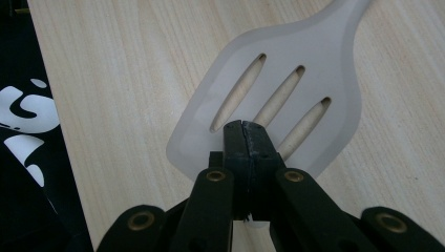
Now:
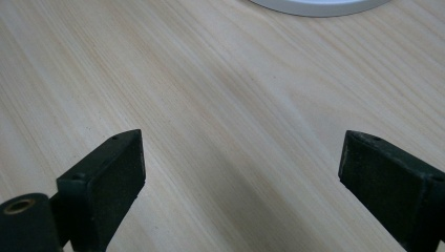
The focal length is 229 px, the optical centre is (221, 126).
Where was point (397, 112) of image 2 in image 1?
out of view
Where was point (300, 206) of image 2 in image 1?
out of view
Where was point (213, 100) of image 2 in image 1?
out of view
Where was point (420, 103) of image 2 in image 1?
out of view
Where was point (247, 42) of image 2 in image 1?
out of view
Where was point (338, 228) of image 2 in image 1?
out of view
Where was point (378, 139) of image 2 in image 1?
on the gripper
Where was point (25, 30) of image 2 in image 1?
out of view
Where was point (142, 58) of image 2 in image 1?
[393, 67]
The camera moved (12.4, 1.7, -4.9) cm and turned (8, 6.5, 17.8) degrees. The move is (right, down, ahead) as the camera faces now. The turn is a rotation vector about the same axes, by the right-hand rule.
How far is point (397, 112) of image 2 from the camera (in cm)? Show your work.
Same point in image 1: out of view, so can't triangulate
Estimated depth ≈ 15.6 cm
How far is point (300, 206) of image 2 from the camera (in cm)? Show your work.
Same point in image 1: out of view, so can't triangulate
Estimated depth ≈ 14.5 cm
